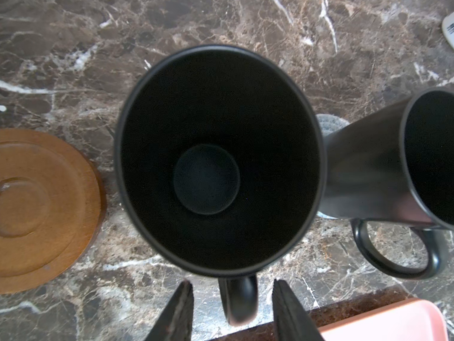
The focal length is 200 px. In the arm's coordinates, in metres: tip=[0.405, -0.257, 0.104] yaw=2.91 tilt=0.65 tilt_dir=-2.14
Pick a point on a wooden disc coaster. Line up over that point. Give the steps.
Wooden disc coaster: at (20, 211)
Going straight down, the gripper lands at: (232, 293)
Offset right in the picture ≈ -0.139 m
Offset up in the picture ≈ 0.037 m
Picture right, in the arm's axes = (cos(yaw), sin(yaw)) = (cos(2.91), sin(2.91)) = (-0.973, 0.230)
Picture up, in the arm's axes = (-sin(yaw), cos(yaw)) = (-0.230, -0.973)
Move = offset right × picture right + offset up × picture up = -0.139 × (-0.973, 0.230) + 0.037 × (-0.230, -0.973) = (0.127, -0.068) m
New position = tip + move = (0.405, -0.257) + (0.127, -0.068) = (0.532, -0.325) m
Distance to move = √(0.127² + (-0.068)²) = 0.144 m
Lined up before moving (within 0.02 m)? 0.144 ≥ 0.02, so no
